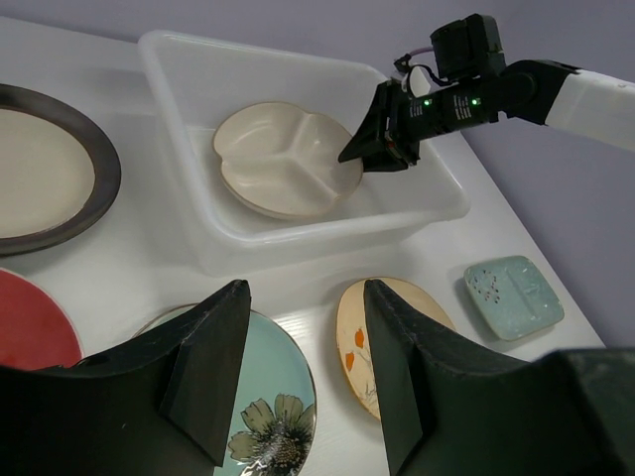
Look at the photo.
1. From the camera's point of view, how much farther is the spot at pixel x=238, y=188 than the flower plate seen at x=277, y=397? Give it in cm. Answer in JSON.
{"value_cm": 10.9}
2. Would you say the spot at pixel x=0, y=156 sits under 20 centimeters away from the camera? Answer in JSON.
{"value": false}
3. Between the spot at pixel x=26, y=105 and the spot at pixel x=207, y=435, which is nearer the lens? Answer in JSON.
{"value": "spot at pixel x=207, y=435"}
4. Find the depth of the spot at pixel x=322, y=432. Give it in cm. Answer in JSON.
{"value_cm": 40.6}
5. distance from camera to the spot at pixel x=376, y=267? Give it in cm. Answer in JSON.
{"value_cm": 57.4}
